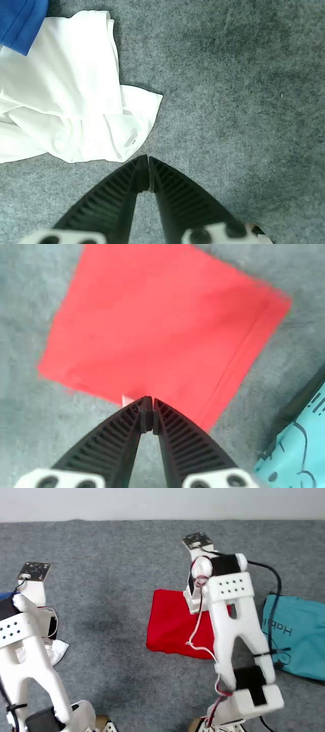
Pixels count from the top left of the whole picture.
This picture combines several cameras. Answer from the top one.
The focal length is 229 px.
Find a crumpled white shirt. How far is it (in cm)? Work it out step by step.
Position in the image: (65, 96)
Edges: (80, 11), (81, 162)
Size in the image = sqrt((81 - 80)**2 + (162 - 11)**2) = 151 px
Actual size ~ 13.8 cm
Depth = focal length * actual size / size in the image = 229 * 13.8 / 151 = 20.9 cm
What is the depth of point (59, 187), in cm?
25.3
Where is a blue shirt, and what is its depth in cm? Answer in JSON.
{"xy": [20, 20], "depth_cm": 16.4}
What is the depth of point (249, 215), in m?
0.24
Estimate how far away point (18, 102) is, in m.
0.17
